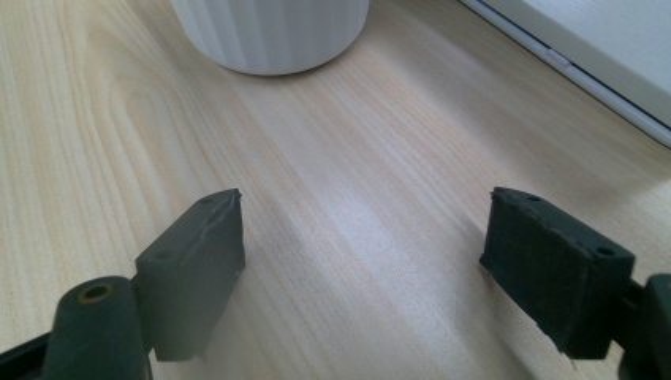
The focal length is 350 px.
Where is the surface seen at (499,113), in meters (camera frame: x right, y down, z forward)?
(0.063, -0.029, 0.131)

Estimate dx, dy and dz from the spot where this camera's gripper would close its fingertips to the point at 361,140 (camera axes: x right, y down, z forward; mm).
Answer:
(1, -25, 13)

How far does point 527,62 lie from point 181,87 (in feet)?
0.47

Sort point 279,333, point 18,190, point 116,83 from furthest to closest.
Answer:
point 116,83, point 18,190, point 279,333

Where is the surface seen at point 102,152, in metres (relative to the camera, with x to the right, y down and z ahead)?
(-0.085, -0.013, 0.125)

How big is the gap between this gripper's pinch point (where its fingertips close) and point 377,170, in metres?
0.02

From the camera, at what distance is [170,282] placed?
6.0 centimetres

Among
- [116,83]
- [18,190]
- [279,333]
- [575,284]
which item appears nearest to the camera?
[575,284]

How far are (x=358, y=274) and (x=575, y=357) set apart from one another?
5.4 cm

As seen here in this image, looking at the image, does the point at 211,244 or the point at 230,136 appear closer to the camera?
the point at 211,244

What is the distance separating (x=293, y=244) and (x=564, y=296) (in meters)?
0.07

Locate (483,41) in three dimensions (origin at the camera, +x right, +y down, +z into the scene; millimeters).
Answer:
(66, -65, 151)

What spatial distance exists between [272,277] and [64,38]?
0.15 metres

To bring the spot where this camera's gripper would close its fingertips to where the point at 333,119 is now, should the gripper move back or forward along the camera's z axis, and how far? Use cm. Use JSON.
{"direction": "forward", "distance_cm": 1.8}

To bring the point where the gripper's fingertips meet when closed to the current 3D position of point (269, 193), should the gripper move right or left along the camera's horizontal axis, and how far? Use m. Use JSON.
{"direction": "left", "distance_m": 0.031}

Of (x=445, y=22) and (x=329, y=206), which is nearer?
(x=329, y=206)

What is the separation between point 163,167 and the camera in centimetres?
12.1

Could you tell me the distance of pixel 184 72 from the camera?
14.5cm

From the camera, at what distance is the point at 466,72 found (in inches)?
5.58

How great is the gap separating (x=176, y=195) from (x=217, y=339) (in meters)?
0.05

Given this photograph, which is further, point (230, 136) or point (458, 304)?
point (230, 136)

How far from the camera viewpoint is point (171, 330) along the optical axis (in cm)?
6.4

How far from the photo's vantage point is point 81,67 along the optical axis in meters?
0.15

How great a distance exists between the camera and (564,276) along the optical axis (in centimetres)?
6.4

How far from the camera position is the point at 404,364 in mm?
89

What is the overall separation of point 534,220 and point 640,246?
0.06m

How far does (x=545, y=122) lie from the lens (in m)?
0.13
